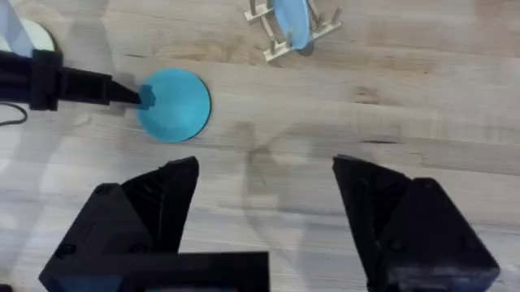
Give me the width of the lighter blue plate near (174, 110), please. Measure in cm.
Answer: 11 centimeters
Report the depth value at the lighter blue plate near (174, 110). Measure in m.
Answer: 0.46 meters
